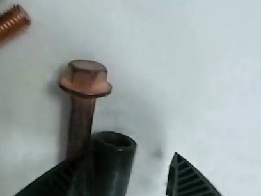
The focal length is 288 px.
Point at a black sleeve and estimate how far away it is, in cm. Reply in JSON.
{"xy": [110, 173], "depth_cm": 12.5}
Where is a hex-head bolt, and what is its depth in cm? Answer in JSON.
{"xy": [84, 88], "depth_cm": 12.1}
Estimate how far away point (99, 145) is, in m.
0.12
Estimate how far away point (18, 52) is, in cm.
12.9
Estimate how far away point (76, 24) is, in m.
0.12
